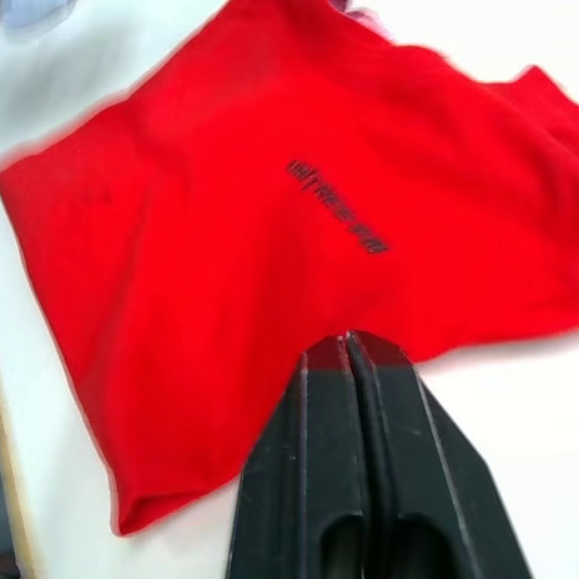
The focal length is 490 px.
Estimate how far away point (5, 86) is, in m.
0.40
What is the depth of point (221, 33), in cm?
27.2
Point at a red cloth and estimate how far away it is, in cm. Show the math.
Pixel: (306, 181)
Edge pixels: (51, 325), (561, 93)
Apparent size = sqrt((561 - 51)^2 + (325 - 93)^2) = 560 px
Actual size: about 22.0 cm
Depth = focal length * actual size / apparent size = 490 * 22.0 / 560 = 19.2 cm
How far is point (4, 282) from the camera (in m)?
0.24
